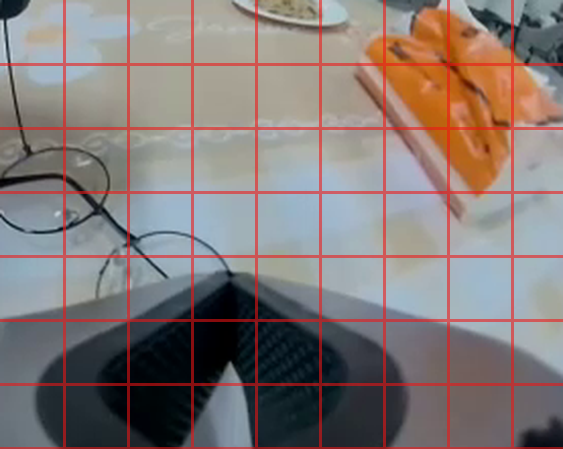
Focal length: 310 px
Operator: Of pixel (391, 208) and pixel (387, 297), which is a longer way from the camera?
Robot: Pixel (391, 208)
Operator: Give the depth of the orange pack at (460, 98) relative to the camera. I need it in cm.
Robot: 17 cm
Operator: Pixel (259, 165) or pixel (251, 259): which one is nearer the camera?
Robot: Pixel (251, 259)
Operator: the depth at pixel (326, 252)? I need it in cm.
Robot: 15 cm
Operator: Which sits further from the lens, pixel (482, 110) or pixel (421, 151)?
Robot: Pixel (421, 151)
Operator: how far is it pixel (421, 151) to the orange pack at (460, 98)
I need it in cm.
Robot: 4 cm
